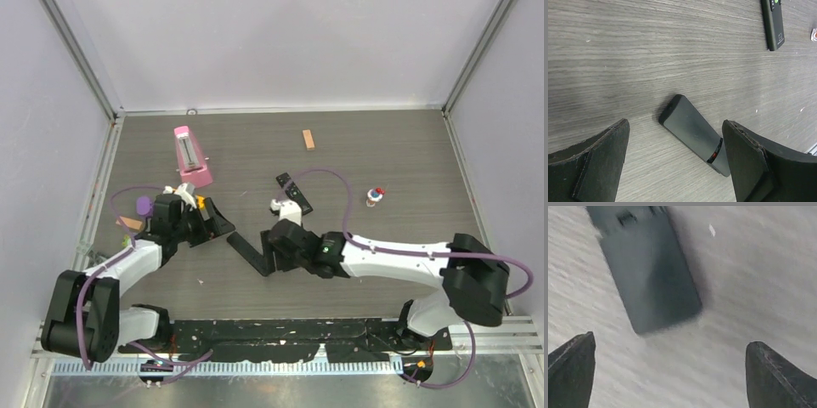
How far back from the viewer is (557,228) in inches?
8.98

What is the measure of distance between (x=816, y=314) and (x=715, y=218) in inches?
2.74

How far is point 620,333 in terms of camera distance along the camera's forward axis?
231 mm

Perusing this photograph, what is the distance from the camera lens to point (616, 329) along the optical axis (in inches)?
9.09

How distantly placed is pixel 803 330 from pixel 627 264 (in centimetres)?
9.6

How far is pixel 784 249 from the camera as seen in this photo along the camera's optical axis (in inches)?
7.87

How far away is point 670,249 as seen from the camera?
0.670 feet

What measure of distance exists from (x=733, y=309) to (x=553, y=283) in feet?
0.35

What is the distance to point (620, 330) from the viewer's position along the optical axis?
0.756ft

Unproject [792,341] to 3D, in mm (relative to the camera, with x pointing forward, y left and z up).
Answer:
(208, -56, -18)

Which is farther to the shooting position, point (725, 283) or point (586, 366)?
point (725, 283)

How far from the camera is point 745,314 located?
0.21 m

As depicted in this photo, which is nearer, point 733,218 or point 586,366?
point 586,366

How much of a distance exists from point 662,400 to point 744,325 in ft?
0.21

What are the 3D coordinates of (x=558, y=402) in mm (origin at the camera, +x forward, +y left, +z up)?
(103, 32, -24)

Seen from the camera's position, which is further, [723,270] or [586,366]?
[723,270]

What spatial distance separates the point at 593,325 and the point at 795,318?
113 mm

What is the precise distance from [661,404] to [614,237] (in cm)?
9.8

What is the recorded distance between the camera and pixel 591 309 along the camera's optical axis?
232 mm

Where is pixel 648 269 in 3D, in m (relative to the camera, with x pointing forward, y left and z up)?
(0.208, 0.017, 0.019)

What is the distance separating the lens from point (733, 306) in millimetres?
212
